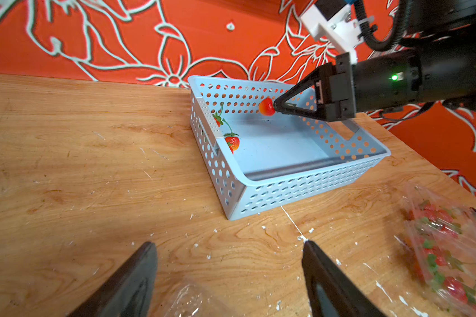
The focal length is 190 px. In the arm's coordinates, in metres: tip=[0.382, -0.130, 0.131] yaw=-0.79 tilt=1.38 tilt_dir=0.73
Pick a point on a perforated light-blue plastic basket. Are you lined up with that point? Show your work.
Perforated light-blue plastic basket: at (294, 160)
Spot straight below the gripper: (196, 312)
Error right in the picture ≈ 0.154 m
Error up in the picture ≈ 0.215 m
Picture right, in the arm's axes = (cos(yaw), sin(yaw)) = (cos(-0.79), sin(-0.79)) = (0.704, -0.710)
Picture up, in the arm's axes = (-sin(yaw), cos(yaw)) = (0.710, 0.704)
Move = error right * picture right + error up * picture up = 0.154 * (0.704, -0.710) + 0.215 * (0.710, 0.704) = (0.261, 0.042) m
Target = tip + move = (0.382, -0.130) + (0.261, 0.042) = (0.643, -0.088) m
Length of the move = sqrt(0.261^2 + 0.042^2) = 0.264 m
Lined up (within 0.02 m)? 0.264 >= 0.02, so no
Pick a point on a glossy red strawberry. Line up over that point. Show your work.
Glossy red strawberry: at (453, 286)
Spot straight below the gripper: (196, 312)
Error right in the picture ≈ 0.283 m
Error up in the picture ≈ 0.029 m
Picture right, in the arm's axes = (cos(yaw), sin(yaw)) = (cos(-0.79), sin(-0.79)) = (0.704, -0.710)
Picture up, in the arm's axes = (-sin(yaw), cos(yaw)) = (0.710, 0.704)
Move = error right * picture right + error up * picture up = 0.283 * (0.704, -0.710) + 0.029 * (0.710, 0.704) = (0.220, -0.181) m
Target = tip + move = (0.382, -0.130) + (0.220, -0.181) = (0.602, -0.311) m
Length of the move = sqrt(0.220^2 + (-0.181)^2) = 0.285 m
Lined up before the move (within 0.02 m)? 0.285 >= 0.02, so no
